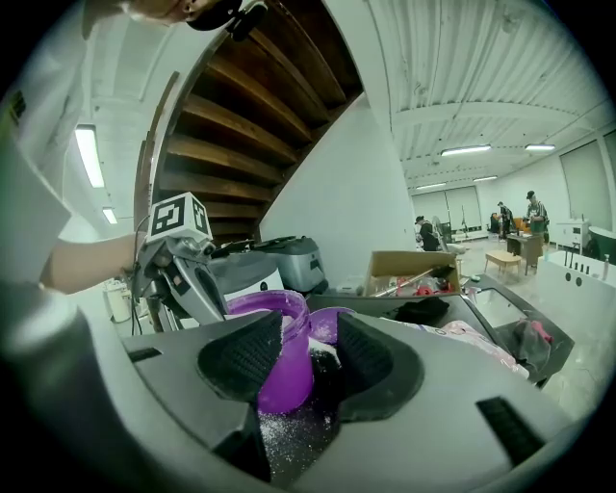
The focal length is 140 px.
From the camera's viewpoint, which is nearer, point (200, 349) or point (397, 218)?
point (200, 349)

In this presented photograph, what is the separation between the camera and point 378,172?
127.4cm

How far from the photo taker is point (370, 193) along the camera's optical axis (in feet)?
4.40

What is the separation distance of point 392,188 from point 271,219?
1440mm

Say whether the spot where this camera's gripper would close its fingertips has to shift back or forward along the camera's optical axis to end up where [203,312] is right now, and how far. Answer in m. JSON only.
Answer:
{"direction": "forward", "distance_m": 0.034}

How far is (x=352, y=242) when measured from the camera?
58.82 inches

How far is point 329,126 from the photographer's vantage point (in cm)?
130.4

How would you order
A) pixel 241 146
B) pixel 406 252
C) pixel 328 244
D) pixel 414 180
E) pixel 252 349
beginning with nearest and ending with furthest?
1. pixel 252 349
2. pixel 406 252
3. pixel 241 146
4. pixel 328 244
5. pixel 414 180

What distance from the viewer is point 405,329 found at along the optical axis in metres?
0.06

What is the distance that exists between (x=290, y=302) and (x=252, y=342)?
215mm

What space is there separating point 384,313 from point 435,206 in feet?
17.07

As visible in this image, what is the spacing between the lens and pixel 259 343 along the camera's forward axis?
69 millimetres

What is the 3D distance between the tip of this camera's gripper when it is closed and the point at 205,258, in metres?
0.19

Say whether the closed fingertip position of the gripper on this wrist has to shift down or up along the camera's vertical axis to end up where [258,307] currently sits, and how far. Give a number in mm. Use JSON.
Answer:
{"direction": "down", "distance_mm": 86}

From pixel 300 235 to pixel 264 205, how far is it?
2.089 feet

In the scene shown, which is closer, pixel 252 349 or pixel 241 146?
pixel 252 349

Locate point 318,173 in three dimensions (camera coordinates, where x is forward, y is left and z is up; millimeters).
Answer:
(1486, -102, 733)

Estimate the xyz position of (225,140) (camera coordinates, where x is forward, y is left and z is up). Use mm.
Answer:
(901, 640, 785)

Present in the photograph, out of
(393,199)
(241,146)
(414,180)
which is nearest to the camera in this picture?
(241,146)

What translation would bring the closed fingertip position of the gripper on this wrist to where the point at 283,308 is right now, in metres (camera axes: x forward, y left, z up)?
(0.171, 0.044, -0.083)

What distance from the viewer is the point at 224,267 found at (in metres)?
0.51

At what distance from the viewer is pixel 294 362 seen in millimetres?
160

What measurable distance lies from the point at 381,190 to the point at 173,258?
1.55 meters

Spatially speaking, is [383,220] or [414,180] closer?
[383,220]

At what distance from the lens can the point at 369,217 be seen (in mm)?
1391

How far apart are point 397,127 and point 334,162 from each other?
129.3cm

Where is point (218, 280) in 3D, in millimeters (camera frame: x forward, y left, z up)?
(464, 320, -140)
